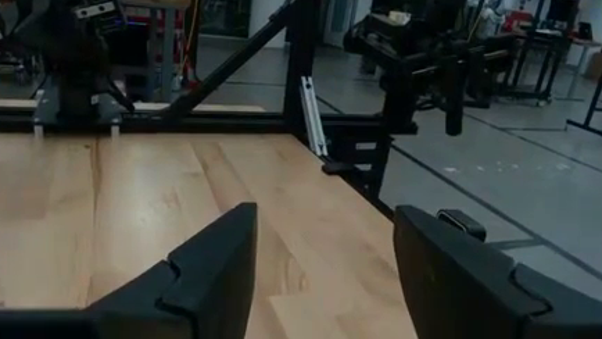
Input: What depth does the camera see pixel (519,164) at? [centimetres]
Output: It's about 361.5 centimetres away.
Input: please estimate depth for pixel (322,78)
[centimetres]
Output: About 466.8 centimetres from the camera.
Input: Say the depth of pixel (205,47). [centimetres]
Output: Looks like 521.6 centimetres.
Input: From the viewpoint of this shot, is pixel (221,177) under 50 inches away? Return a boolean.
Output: true
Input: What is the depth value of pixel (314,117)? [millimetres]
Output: Maybe 772 millimetres.
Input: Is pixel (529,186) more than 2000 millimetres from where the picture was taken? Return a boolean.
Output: true
